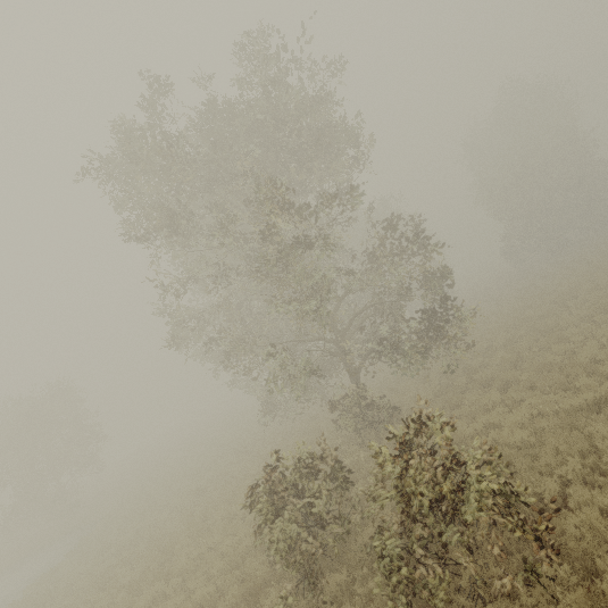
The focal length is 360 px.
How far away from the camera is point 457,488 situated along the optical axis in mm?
5959

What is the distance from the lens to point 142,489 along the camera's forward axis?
2937cm

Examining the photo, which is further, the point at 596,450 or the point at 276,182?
the point at 276,182

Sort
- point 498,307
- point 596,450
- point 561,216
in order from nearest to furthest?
point 596,450 < point 498,307 < point 561,216

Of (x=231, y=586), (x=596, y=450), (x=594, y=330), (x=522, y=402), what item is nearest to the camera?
(x=596, y=450)

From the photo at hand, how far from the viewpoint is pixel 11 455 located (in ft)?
101

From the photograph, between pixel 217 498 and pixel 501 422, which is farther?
pixel 217 498

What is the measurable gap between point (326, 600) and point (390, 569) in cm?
276

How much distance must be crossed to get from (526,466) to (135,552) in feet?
54.5

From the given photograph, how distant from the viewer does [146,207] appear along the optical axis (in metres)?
13.9

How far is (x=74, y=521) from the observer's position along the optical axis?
30249mm

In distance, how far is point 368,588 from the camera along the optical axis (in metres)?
7.75

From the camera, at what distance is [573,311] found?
17.1m

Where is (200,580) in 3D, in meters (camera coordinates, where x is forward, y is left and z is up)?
(11.28, 3.00, -8.09)

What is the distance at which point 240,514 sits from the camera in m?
14.8

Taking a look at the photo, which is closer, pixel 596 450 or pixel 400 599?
pixel 400 599

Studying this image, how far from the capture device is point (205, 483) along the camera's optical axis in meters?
20.8
